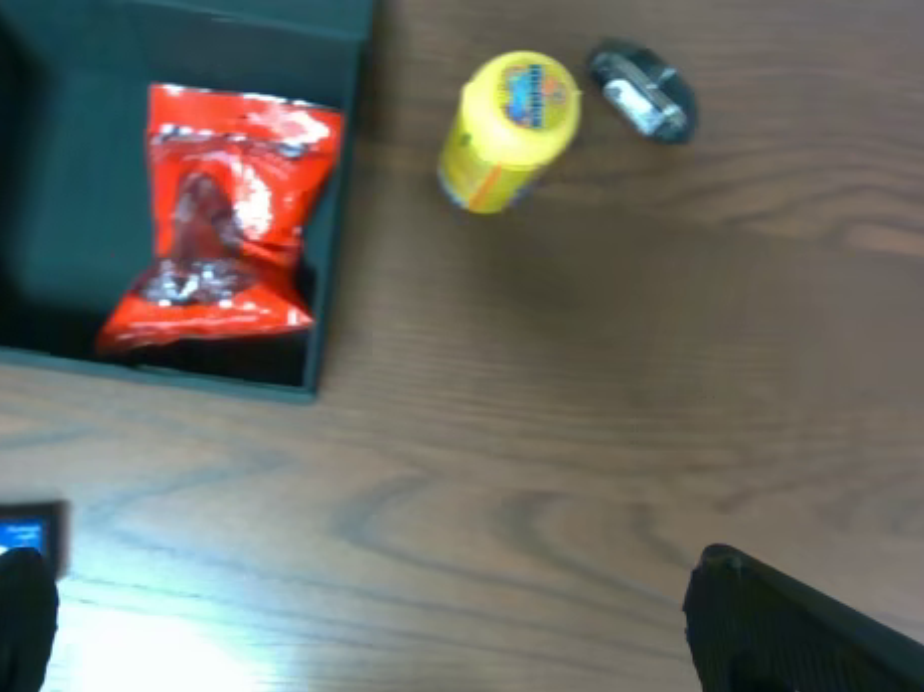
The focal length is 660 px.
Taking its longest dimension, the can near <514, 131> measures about 9.5 centimetres.
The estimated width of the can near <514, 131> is 5.4 centimetres.
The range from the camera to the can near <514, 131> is 31.1 centimetres.
